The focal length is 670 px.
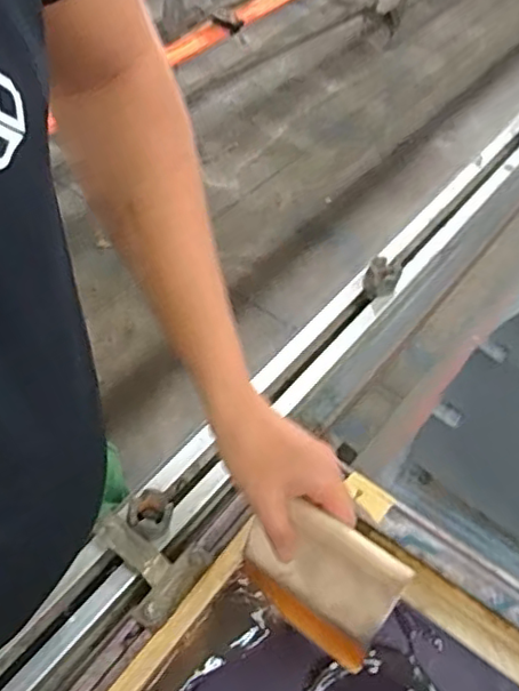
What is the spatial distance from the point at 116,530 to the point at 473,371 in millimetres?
464

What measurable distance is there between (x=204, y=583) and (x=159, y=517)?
65 millimetres

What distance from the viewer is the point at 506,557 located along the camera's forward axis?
2.037 ft

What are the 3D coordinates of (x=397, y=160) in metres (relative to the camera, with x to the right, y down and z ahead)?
(0.477, -0.647, 2.649)

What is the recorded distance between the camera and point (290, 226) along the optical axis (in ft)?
7.345

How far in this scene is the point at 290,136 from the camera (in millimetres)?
2409

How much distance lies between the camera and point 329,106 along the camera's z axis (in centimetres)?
263.5

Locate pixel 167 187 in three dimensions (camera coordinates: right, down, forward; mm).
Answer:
(-61, -98, 441)

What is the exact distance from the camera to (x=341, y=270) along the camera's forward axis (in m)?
2.184

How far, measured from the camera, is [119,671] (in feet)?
1.542

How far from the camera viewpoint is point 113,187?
0.441m

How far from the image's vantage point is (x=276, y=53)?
8.974 feet

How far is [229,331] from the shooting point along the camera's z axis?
1.531ft

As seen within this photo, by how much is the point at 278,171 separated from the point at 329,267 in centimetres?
38.6

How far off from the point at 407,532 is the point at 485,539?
8.5cm

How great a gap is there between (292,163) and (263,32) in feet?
2.220

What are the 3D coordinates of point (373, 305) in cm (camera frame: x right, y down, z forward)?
(12.3, -4.0, 79.7)
